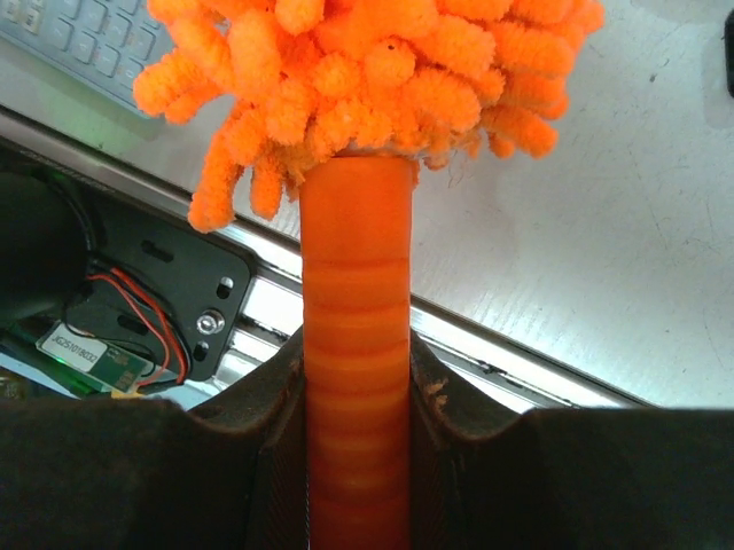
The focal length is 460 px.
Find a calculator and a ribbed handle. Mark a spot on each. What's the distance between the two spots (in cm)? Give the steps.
Calculator: at (103, 42), depth ≈ 18.1 cm
Ribbed handle: at (356, 197), depth ≈ 8.5 cm
Difference across the image ≈ 13.1 cm
Depth difference = 18.1 - 8.5 = 9.6 cm
Distance = √(difference across the image² + depth difference²) = √(13.1² + 9.6²) = 16.2 cm
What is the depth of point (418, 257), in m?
0.208
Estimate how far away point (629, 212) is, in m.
0.195
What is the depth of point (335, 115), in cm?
7.8
